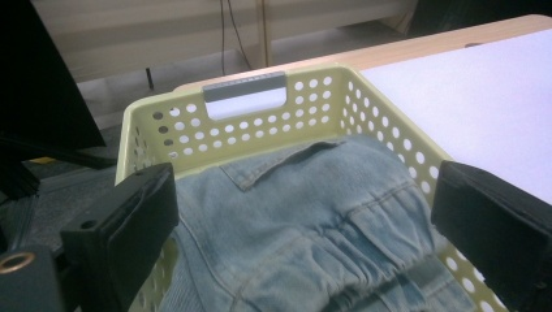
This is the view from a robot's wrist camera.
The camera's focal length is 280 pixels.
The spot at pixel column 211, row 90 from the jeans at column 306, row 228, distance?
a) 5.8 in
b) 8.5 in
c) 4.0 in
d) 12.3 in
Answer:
a
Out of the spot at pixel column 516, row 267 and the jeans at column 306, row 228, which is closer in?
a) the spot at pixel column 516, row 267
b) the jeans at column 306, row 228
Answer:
a
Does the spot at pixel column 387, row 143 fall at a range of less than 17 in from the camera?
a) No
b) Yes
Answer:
b
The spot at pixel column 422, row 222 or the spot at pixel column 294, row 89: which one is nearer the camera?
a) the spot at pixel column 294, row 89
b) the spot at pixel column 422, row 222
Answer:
b
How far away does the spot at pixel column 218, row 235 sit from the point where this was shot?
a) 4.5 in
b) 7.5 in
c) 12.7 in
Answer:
b
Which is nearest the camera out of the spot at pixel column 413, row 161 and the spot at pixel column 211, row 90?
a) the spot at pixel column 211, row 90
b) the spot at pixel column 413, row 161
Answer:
b
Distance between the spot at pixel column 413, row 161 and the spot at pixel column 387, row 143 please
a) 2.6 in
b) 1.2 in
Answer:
b
